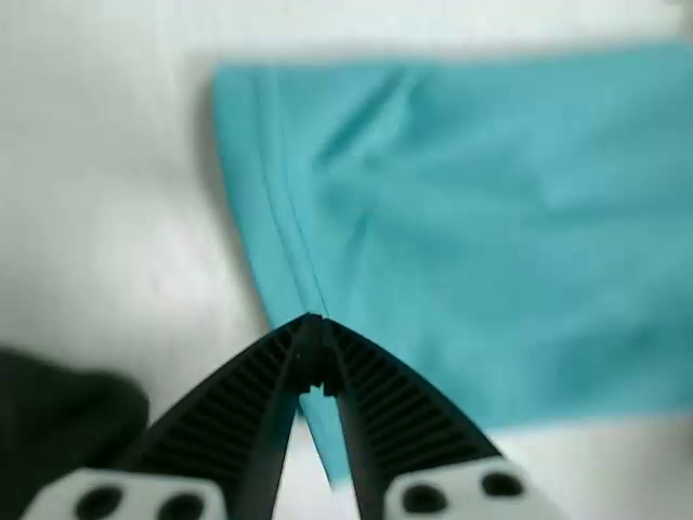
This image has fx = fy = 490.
Which of the spot at pixel (29, 234) or the spot at pixel (677, 456) is the shorter distance from the camera?
spot at pixel (29, 234)
Given the spot at pixel (395, 496) and the teal shirt at (487, 217), return the one closer to the camera.
spot at pixel (395, 496)
which one is more distant the spot at pixel (277, 22) or the spot at pixel (413, 230)
spot at pixel (413, 230)
Can you measure the spot at pixel (413, 230) to the teal shirt at (487, 217)? In m, please. Just the number.
0.030
Does the gap between the lens and the spot at pixel (20, 220) exceed 0.3 metres? (Y/N)
N
How far away from the viewer does the spot at pixel (113, 276) sit? In m, please. Just the number.
0.187
